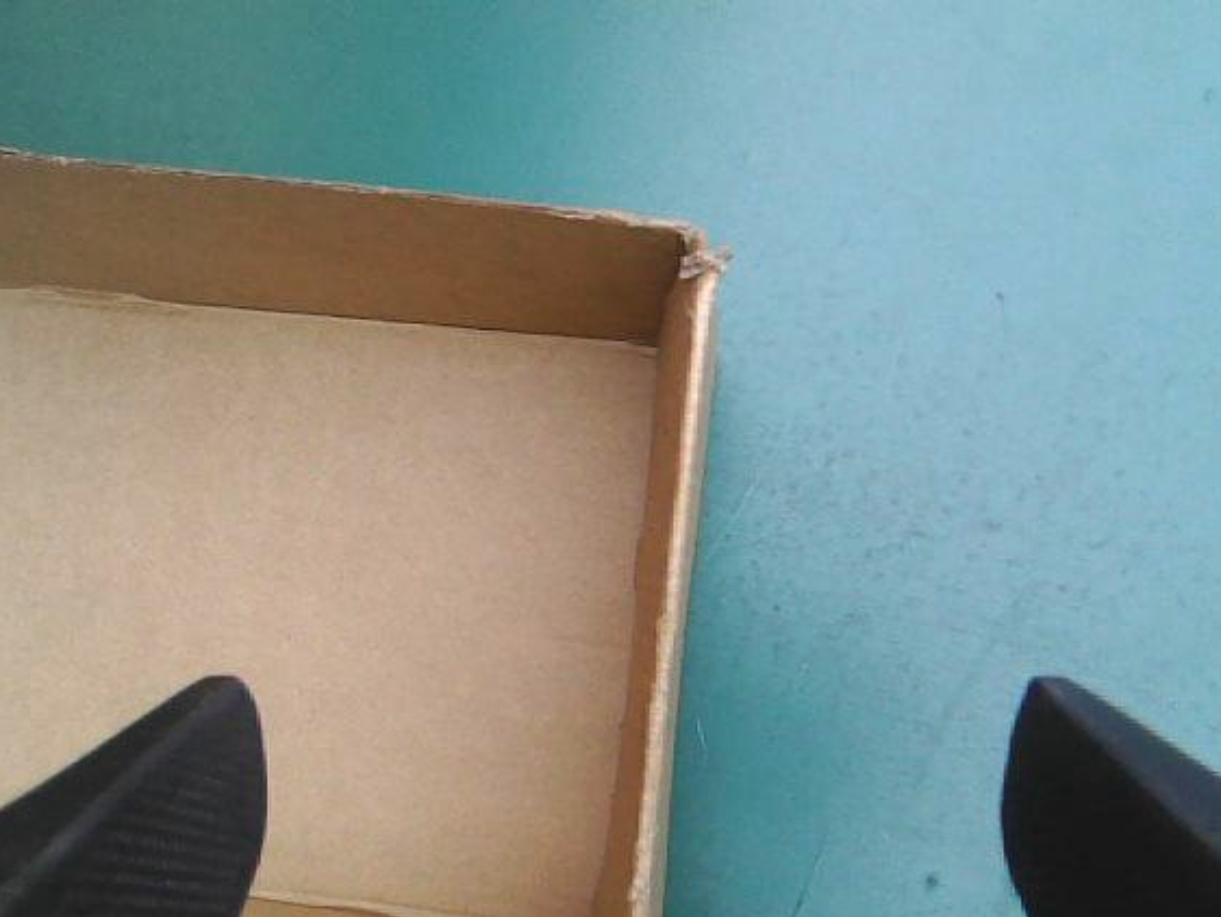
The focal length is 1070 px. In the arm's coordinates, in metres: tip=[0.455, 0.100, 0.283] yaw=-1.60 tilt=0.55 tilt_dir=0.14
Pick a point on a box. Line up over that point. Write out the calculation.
Box: at (348, 446)
Where the gripper would land: (685, 704)
Error right in the image ≈ -0.106 m
Error up in the image ≈ 0.077 m
Image right, in the arm's axes = (cos(yaw), sin(yaw)) = (cos(-1.60), sin(-1.60)) = (-0.029, -1.000)
Image up, in the arm's axes = (-sin(yaw), cos(yaw)) = (1.000, -0.029)
Move = error right × image right + error up × image up = -0.106 × (-0.029, -1.000) + 0.077 × (1.000, -0.029) = (0.080, 0.104) m
Target = tip + move = (0.455, 0.100) + (0.080, 0.104) = (0.535, 0.204) m
Distance to move = √(0.080² + 0.104²) = 0.131 m
Already lined up (within 0.02 m)? 0.131 ≥ 0.02, so no
